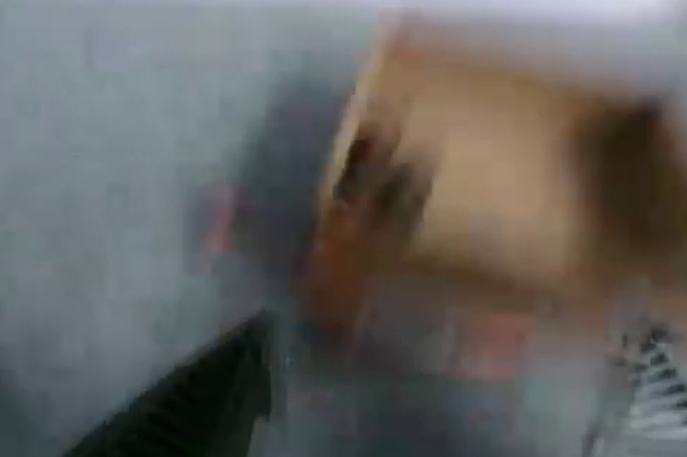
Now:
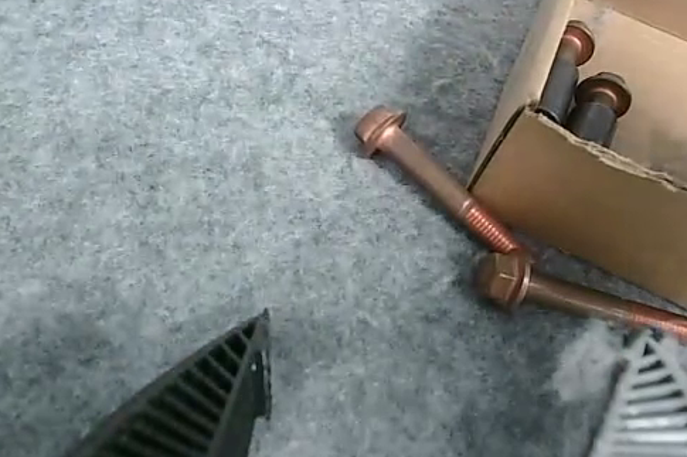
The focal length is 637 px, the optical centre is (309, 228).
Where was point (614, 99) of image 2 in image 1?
moved
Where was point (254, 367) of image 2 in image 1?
on the gripper
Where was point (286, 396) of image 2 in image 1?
out of view
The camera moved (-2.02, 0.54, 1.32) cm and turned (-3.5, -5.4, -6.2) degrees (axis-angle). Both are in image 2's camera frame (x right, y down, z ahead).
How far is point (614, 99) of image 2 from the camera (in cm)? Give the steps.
Same point in image 1: it moved, so can't triangulate
Estimated depth ≈ 23.8 cm
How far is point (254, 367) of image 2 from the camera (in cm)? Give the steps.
Same point in image 1: it moves with the camera, so can't triangulate
Estimated depth ≈ 12.2 cm
